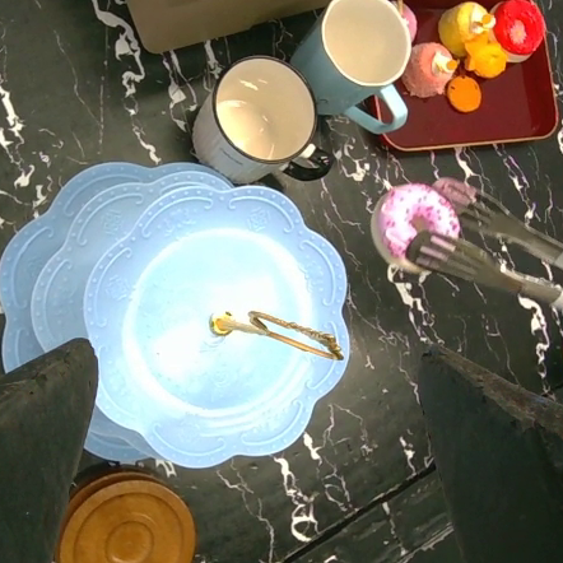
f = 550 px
Q1. If objects were handed over in order from the top of the image to the bottom, which of the pink donut at x=415, y=220 or the light-blue mug at x=361, y=49 would be handed over last?
[A] the light-blue mug
[B] the pink donut
A1. [B] the pink donut

Q2. To bring the light-blue mug at x=361, y=49 within the gripper's grasp, should the gripper travel toward the camera image's right side?
[A] no
[B] yes
A2. [B] yes

Q3. Is the light-blue mug at x=361, y=49's pixel column index in the image higher than the white mug at x=263, y=112's?
[A] no
[B] yes
A3. [B] yes

Q4. If detections are sorted by top-left-origin y in ascending order, which comes first, the white mug at x=263, y=112 or the pink donut at x=415, y=220?
[A] the white mug
[B] the pink donut
A4. [A] the white mug

